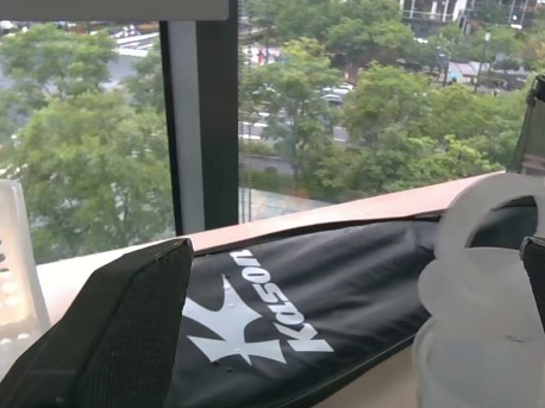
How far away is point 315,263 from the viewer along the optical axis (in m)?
0.453

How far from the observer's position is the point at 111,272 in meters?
0.080

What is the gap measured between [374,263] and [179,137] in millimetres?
381

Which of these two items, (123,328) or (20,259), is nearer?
(123,328)

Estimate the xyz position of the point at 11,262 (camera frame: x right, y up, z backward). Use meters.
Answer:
(-0.195, -0.044, -0.368)

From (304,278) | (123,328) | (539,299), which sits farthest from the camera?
(304,278)

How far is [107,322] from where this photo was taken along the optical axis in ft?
0.221

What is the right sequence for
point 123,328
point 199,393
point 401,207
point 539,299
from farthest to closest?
1. point 401,207
2. point 199,393
3. point 539,299
4. point 123,328

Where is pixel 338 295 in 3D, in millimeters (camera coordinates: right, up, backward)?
(59, -82, -412)

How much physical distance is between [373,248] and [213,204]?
0.981ft

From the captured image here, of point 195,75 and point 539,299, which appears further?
point 195,75

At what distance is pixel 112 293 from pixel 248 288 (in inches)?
13.32

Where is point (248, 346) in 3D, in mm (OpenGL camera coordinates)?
(-18, -108, -352)

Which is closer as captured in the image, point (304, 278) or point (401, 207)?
point (304, 278)

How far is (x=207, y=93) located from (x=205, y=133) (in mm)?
56

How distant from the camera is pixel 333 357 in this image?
1.148ft

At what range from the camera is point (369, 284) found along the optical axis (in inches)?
17.22

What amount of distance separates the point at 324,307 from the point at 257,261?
3.24 inches

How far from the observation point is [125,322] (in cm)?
7.1

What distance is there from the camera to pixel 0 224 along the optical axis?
0.360 meters

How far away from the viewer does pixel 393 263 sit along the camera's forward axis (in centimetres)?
46.9

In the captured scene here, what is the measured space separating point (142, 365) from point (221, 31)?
1.918ft

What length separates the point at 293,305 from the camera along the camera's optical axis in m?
0.390
